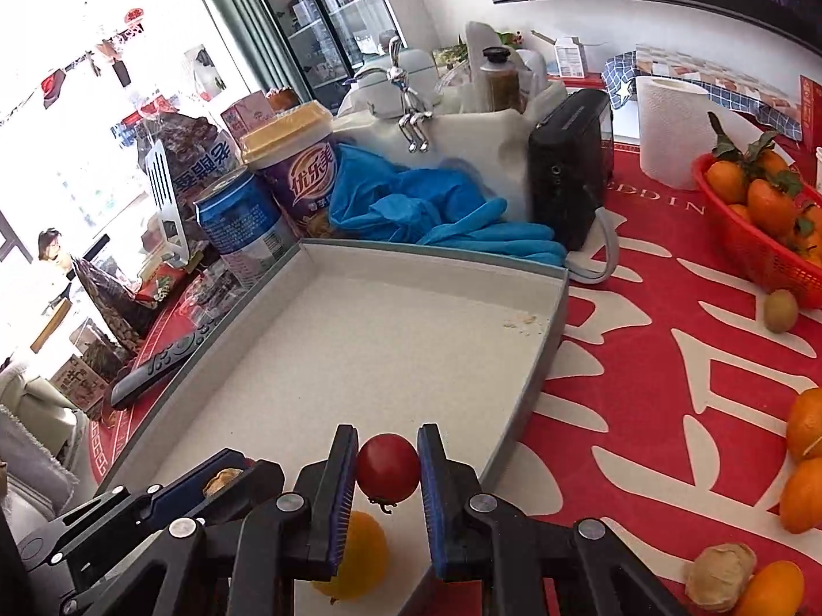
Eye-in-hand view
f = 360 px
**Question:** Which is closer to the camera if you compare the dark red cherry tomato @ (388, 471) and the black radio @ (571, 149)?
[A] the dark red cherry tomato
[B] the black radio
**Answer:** A

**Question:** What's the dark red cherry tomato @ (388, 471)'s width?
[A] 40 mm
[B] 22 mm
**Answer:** B

